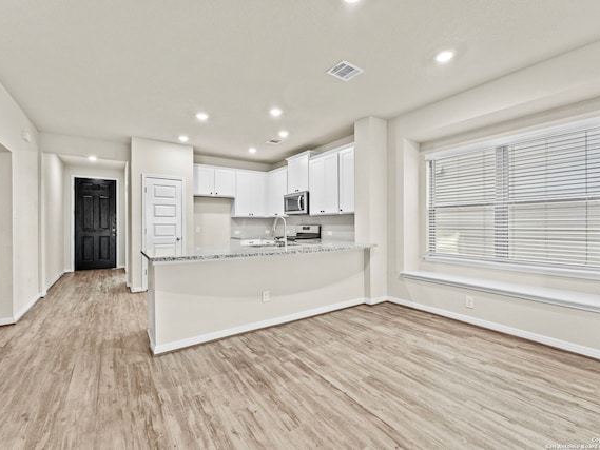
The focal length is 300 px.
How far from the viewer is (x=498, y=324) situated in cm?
319

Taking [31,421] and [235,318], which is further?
[235,318]

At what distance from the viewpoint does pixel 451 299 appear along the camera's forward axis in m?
3.62

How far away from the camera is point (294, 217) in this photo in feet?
21.7

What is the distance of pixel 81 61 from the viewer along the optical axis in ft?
8.85

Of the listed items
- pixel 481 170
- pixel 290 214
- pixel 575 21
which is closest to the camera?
pixel 575 21

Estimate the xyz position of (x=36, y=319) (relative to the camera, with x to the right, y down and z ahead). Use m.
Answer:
(-3.25, 1.17, 3.68)

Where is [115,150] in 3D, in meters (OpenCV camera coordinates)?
(-3.30, -1.34, 5.35)

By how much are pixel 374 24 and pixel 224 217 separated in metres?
5.11

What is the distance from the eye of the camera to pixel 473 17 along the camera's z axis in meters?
2.17

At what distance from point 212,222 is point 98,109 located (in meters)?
3.14

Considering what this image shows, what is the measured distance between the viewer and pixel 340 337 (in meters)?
3.07

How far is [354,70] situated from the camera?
9.50 ft

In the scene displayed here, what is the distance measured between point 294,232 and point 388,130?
2948 millimetres

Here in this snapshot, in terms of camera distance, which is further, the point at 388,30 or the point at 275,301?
the point at 275,301

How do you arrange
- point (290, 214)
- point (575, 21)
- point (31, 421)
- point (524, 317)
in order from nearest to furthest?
point (31, 421) < point (575, 21) < point (524, 317) < point (290, 214)

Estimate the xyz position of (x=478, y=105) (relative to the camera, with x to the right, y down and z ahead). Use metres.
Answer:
(1.91, -1.27, 3.22)

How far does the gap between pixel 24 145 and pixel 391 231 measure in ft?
16.7

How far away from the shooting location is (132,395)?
6.71 feet

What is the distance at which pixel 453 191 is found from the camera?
13.0ft

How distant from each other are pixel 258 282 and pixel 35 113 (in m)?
3.76

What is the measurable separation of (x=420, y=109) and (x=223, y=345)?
3.62 meters

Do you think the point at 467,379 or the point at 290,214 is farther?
the point at 290,214
